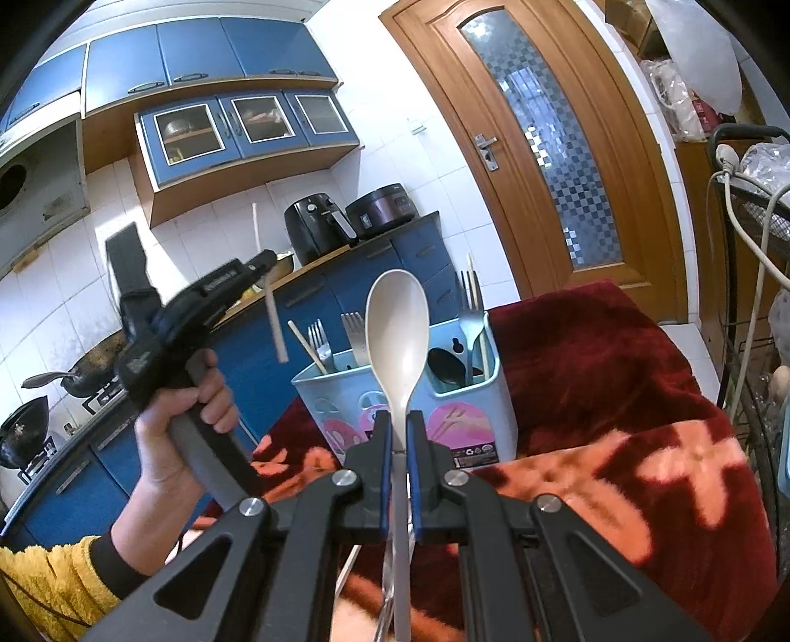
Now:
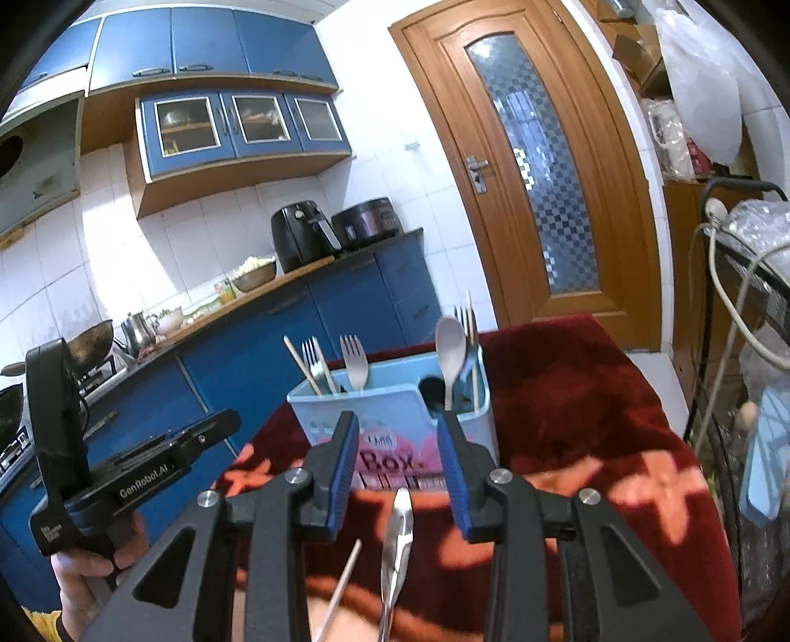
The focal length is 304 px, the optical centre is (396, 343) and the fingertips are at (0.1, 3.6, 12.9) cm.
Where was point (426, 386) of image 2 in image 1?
[435, 359]
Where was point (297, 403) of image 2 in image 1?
[301, 384]
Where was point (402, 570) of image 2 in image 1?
[403, 560]
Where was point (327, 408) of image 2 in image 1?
[332, 388]
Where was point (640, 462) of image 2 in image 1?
[671, 433]
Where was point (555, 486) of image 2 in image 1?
[576, 462]
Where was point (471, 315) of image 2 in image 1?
[474, 279]
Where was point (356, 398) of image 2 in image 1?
[360, 374]
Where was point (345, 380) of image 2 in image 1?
[350, 359]
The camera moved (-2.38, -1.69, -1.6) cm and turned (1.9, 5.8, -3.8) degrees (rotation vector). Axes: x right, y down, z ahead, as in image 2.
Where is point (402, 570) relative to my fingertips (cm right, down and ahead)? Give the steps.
In image 1: (403, 560)
Lens distortion: noticeable, but triangulation still works here
With the camera's turn undone = (403, 560) rotated by (-1.9, -5.8, 3.8) degrees = (357, 576)
Disparity in x = 357 - 402 = -45 px
Pixels from centre = 357 - 396 = -39 px
Depth = (focal length * move right - pixels from centre * move ahead) / disparity = (304 * (-2.38) - (-39) * (-1.6)) / (-45) = (-723.52 - 62.4) / (-45) = -785.92 / (-45) = 17.5 cm
Right of the camera: about 0.5 cm
Down from the camera: about 16.6 cm
From the fingertips = (right, down, depth) - fingertips = (0.5, 16.6, 17.5) - (0.1, 3.6, 12.9) = (0.4, 13.0, 4.6) cm
Is that point where the fingertips would close? no
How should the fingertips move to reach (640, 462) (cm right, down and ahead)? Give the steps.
In image 1: (671, 433)
Lens distortion: too large to triangulate
Estimated depth: about 18.0 cm
Right of the camera: about 20.8 cm
Down from the camera: about 10.2 cm
From the fingertips = (right, down, depth) - fingertips = (20.8, 10.2, 18.0) - (0.1, 3.6, 12.9) = (20.7, 6.6, 5.1) cm
Is that point where the fingertips would close? no
